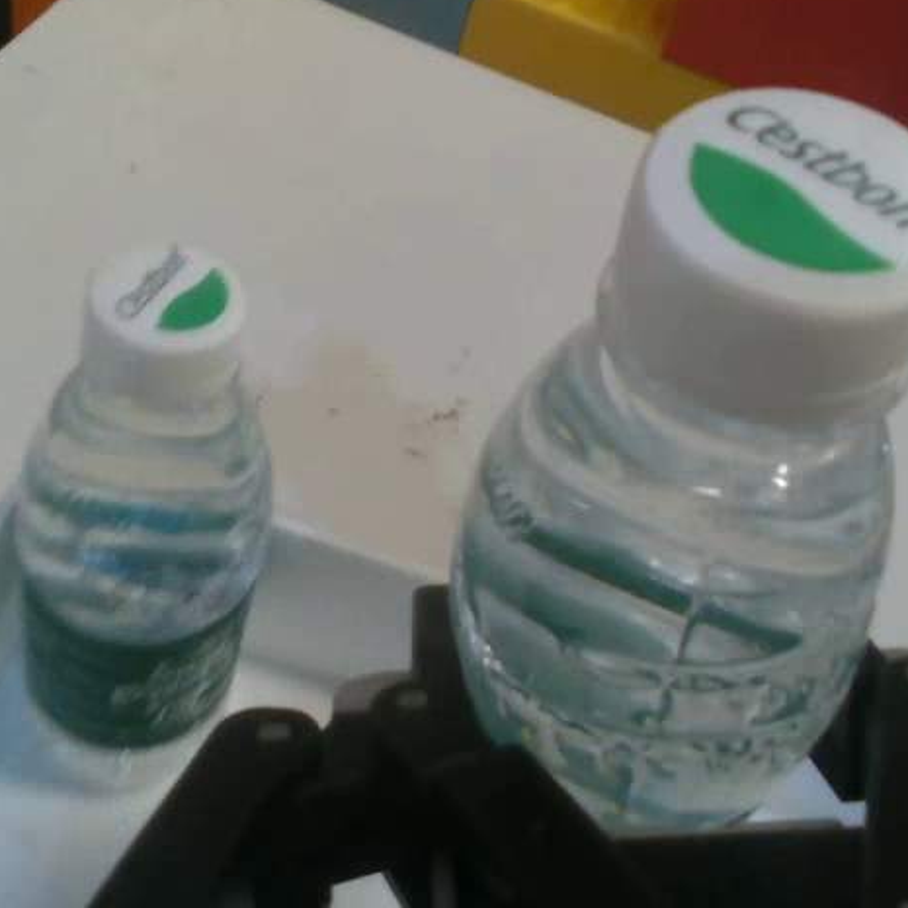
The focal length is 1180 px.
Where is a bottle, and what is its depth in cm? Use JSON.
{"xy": [143, 508], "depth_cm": 26.0}
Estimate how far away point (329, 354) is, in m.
0.496
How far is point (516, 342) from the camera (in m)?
0.529
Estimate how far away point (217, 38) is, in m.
0.622
